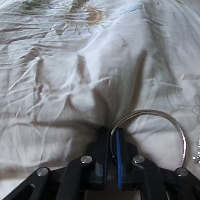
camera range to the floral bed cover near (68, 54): 12.8 centimetres
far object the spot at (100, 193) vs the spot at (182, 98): the spot at (182, 98)
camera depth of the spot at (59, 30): 16.0 centimetres
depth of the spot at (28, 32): 14.5 centimetres
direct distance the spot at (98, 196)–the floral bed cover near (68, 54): 12.1 centimetres
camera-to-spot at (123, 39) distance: 13.0 centimetres
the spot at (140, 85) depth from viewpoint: 11.5 centimetres
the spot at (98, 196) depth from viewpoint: 8.0 centimetres
